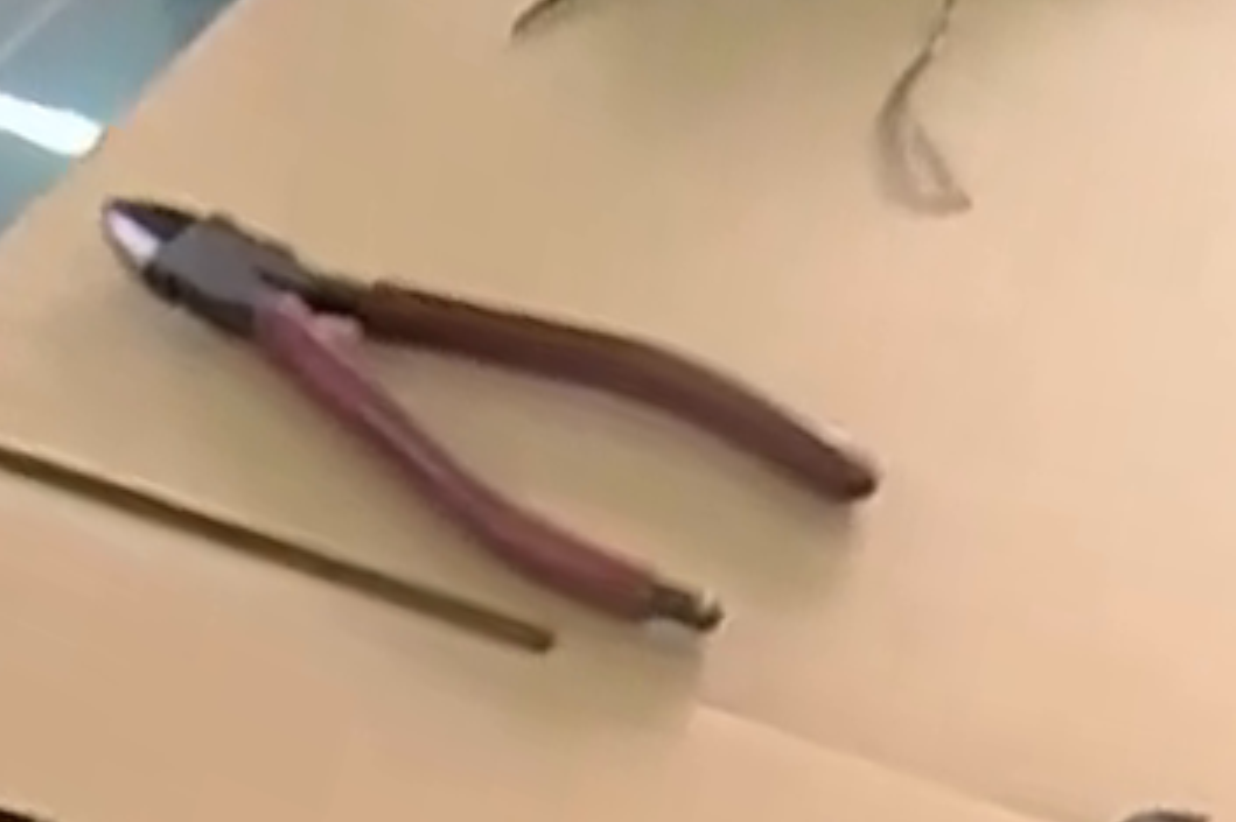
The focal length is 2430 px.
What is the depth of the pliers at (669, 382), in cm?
43.1
